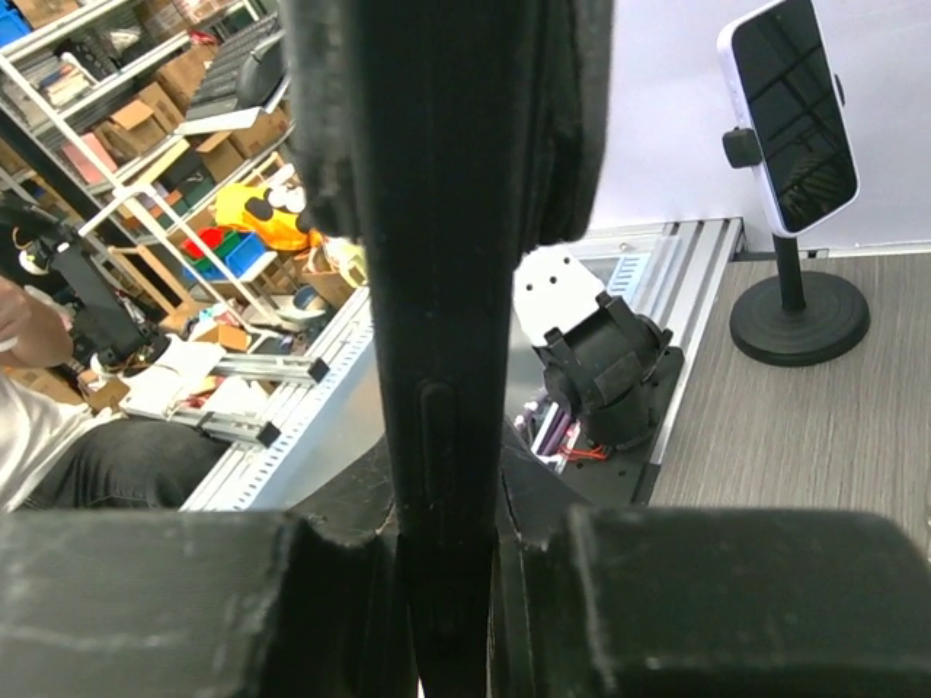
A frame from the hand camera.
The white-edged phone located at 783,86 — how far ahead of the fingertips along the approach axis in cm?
approx. 28.9 centimetres
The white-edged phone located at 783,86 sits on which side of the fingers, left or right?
right
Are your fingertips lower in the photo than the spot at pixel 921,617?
no
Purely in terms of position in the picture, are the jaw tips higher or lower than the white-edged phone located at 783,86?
lower
